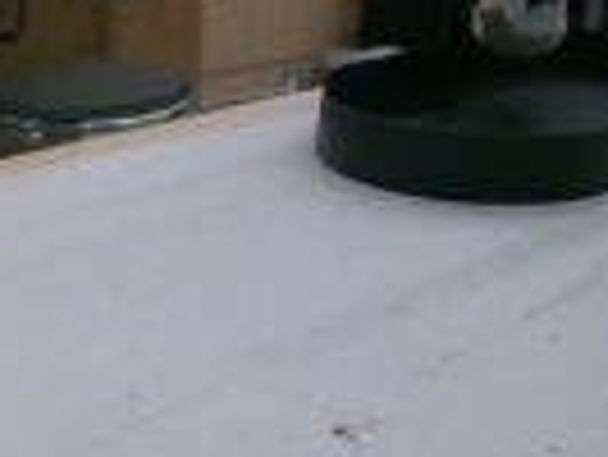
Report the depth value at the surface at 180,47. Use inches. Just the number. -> 92.9
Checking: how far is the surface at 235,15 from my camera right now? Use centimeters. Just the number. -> 319.2
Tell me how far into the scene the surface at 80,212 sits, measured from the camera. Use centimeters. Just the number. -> 40.2
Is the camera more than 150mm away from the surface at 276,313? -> Yes
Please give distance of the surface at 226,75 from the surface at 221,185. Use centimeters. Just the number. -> 283.8
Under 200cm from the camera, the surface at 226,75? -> No
